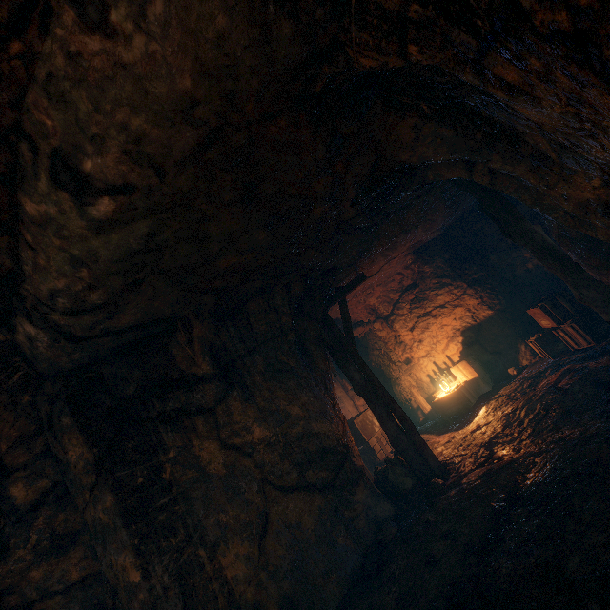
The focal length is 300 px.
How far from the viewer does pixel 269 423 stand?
5117 millimetres

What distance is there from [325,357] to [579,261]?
560 centimetres

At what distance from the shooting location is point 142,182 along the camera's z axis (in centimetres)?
263

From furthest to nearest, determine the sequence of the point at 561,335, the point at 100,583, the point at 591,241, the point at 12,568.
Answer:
the point at 561,335, the point at 591,241, the point at 100,583, the point at 12,568

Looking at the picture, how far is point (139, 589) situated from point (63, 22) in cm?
502

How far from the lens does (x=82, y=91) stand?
7.27ft

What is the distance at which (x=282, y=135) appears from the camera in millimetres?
3025

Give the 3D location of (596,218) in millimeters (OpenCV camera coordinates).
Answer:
(3127, -926, 3275)

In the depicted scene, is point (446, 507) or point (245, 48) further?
point (446, 507)

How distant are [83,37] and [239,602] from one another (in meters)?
5.26

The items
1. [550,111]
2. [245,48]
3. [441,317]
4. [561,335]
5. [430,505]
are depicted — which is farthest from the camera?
[441,317]

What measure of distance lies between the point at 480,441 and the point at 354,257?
4.59 metres

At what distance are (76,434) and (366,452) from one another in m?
7.69

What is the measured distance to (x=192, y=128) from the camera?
247 cm

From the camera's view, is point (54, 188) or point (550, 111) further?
point (54, 188)

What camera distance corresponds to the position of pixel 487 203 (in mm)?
5801

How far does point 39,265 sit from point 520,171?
5326 millimetres

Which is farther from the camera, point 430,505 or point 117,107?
point 430,505

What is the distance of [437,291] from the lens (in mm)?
9906

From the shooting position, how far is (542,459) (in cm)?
423

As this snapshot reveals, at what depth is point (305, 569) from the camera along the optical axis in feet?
13.3

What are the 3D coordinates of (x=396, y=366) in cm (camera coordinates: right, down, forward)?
(314, 212, 1053)

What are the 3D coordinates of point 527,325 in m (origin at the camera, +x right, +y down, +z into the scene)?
(6.34, 0.58, 8.70)
